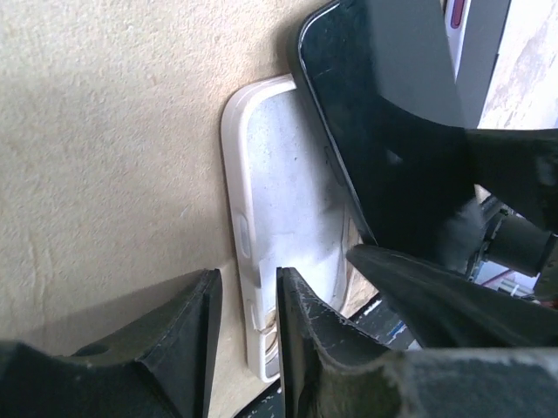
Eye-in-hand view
The sideways correction needed to align the end effector with the white case near <287, 211> is 0.016 m to the right.
The photo places the white case near <287, 211> at a depth of 0.167 m.
The black phone near <367, 48> lies to the gripper's right.
Projected onto the approach axis, the distance from the fingertips to the black phone near <367, 48> comes to 0.052 m.
